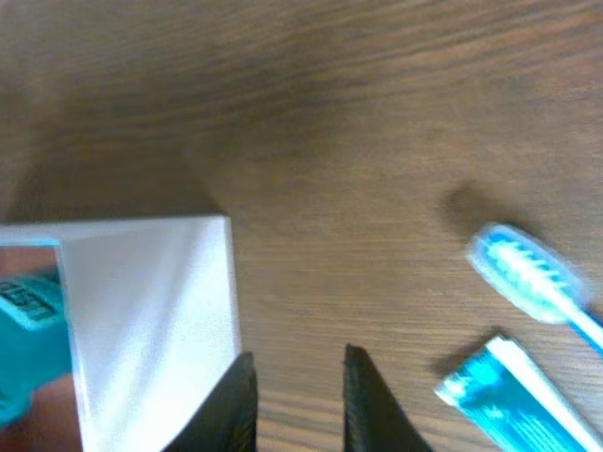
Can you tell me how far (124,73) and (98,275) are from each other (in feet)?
0.454

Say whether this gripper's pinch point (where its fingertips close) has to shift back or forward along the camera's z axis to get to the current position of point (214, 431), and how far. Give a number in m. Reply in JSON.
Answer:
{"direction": "back", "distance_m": 0.034}

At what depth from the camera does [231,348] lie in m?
0.204

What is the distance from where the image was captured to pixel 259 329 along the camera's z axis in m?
0.203

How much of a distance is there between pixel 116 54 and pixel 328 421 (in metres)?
0.223

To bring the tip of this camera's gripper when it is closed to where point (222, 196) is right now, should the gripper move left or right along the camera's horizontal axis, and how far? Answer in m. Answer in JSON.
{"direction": "left", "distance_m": 0.035}

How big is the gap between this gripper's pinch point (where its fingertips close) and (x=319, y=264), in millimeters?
94

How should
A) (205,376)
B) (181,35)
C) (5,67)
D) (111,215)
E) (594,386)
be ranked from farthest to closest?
(5,67) → (111,215) → (181,35) → (205,376) → (594,386)

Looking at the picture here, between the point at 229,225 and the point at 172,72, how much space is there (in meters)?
0.086

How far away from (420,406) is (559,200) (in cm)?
10.0

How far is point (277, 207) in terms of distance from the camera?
19.2 centimetres

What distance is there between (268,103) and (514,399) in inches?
6.23

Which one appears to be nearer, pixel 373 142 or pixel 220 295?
pixel 373 142

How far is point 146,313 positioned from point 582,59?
0.589 feet

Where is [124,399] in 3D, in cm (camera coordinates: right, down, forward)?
(-6.2, 6.1, 14.0)

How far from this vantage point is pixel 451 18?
6.20 inches

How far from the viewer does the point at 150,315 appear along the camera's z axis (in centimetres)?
15.3

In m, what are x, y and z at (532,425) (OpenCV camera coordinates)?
(0.083, 0.072, 0.150)

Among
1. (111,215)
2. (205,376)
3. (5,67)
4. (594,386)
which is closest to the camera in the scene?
(594,386)

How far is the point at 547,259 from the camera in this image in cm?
13.6

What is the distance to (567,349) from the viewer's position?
0.153 meters

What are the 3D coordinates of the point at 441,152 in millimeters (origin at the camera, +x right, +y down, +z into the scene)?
(55, -29, 162)

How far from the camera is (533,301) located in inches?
5.42

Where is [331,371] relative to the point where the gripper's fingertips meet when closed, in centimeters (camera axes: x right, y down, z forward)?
(1.8, 3.3, 9.5)

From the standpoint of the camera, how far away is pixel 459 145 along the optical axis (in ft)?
0.524

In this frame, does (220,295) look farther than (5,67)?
No

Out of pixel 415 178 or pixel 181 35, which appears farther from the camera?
pixel 181 35
